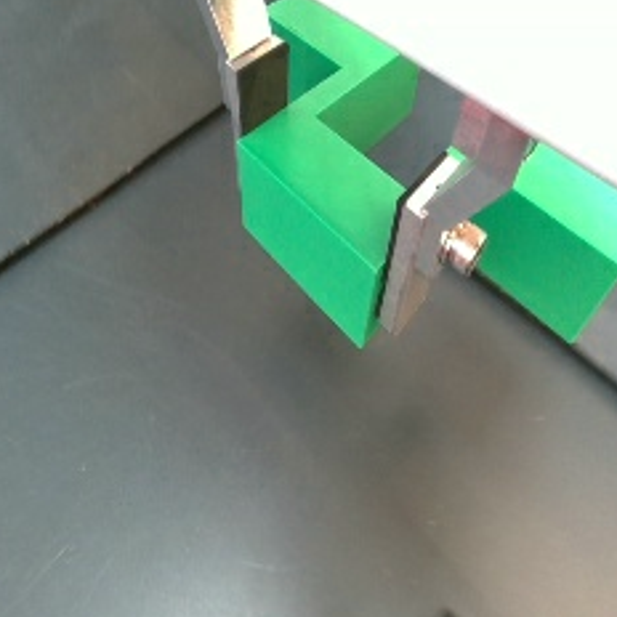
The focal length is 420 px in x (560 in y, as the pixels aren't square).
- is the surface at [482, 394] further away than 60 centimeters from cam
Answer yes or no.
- no
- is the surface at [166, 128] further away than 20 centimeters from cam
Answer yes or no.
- yes
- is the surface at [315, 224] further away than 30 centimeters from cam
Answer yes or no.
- no
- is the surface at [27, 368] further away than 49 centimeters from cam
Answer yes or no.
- no
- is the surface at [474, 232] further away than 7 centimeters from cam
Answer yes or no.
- yes
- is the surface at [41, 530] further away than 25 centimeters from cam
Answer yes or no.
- no
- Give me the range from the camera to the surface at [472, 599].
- about 18.1 centimeters
